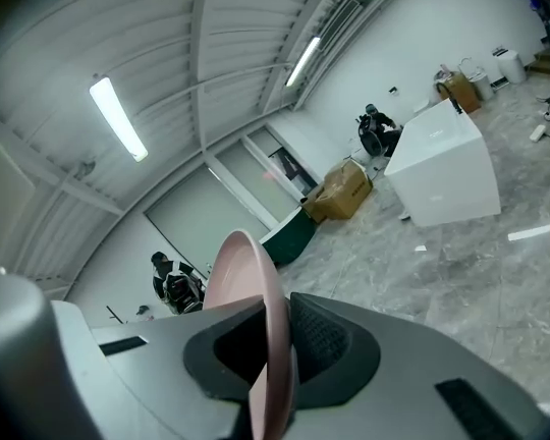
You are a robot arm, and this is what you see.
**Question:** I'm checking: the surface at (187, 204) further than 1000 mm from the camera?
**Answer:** yes

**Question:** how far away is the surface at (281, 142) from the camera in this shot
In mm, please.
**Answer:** Maybe 3747 mm.

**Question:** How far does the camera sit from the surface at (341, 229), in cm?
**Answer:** Somewhere near 210.7 cm.

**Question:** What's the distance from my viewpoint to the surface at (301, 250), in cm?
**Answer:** It's 257.8 cm away.

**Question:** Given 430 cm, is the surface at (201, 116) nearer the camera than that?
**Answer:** yes

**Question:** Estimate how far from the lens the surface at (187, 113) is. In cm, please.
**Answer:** 199.2 cm, roughly.

